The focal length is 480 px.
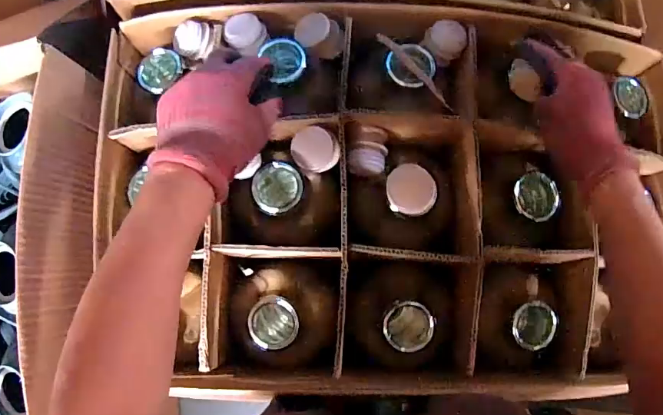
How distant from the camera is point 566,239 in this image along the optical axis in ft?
1.574

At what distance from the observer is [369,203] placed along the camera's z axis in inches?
18.16

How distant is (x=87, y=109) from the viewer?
43.2 centimetres

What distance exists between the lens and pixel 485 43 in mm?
424

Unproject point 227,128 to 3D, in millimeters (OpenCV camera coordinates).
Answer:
(-74, -58, 338)

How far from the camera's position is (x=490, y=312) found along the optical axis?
441 millimetres

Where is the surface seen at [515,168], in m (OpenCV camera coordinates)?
(0.195, -0.047, 0.484)

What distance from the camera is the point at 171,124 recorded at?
0.339 meters

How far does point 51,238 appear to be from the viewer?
376mm

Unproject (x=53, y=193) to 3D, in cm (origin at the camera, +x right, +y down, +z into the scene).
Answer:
(-24.9, -2.2, 37.8)

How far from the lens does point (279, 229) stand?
0.442 metres

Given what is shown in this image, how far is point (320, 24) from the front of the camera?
43.3 centimetres
